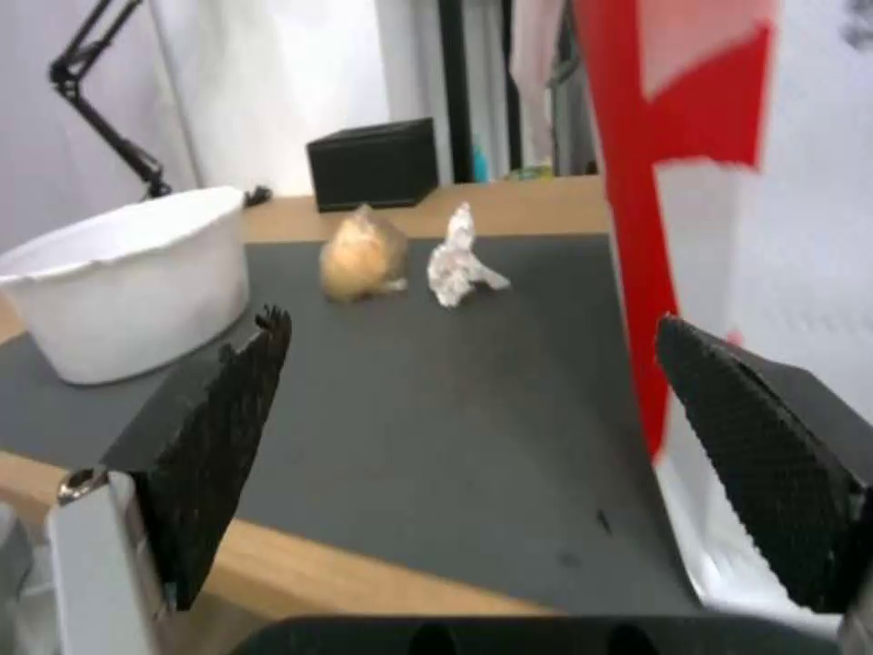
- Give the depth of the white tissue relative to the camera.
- Roughly 17.3 inches.
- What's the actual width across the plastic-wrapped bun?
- Best guess: 3.6 inches.
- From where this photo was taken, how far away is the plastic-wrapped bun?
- 18.1 inches, roughly.
